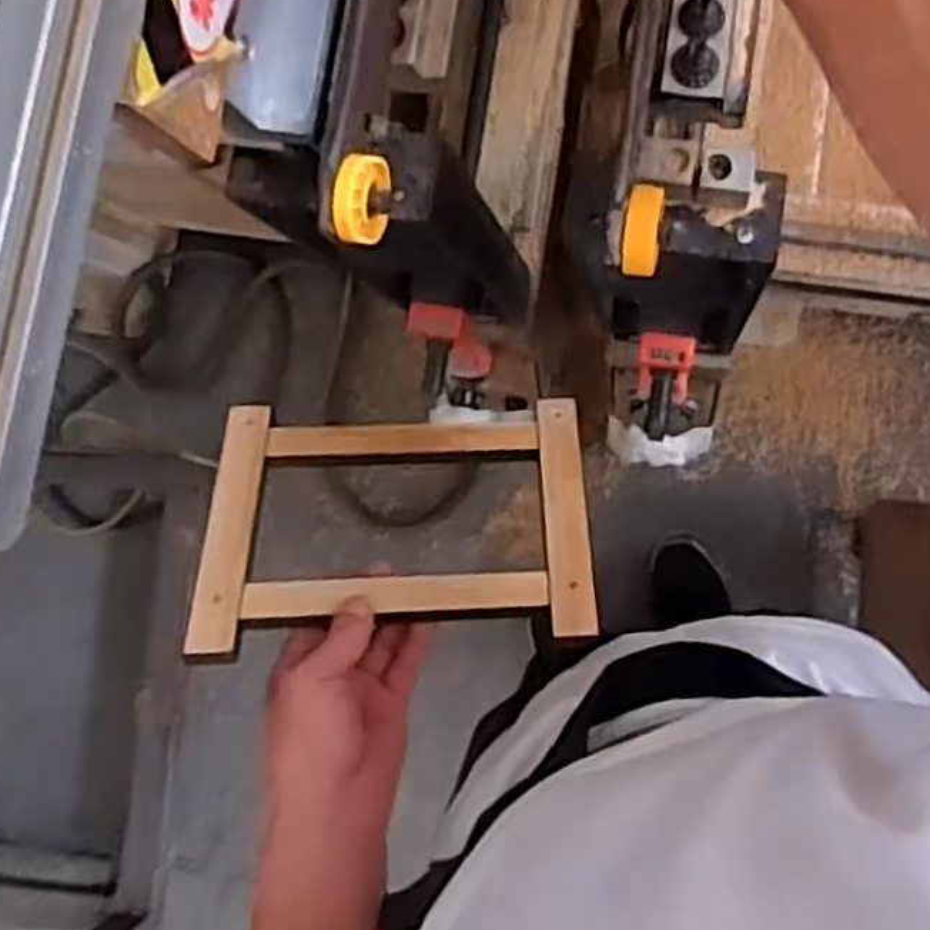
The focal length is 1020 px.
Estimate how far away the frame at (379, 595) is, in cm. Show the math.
Edge pixels: (203, 536), (589, 513)
True size ≈ 25.0 cm
Size in the image = sqrt((589 - 203)^2 + (536 - 513)^2) = 387 px
Distance = focal length * true size / size in the image = 1020 * 25.0 / 387 = 65.9 cm
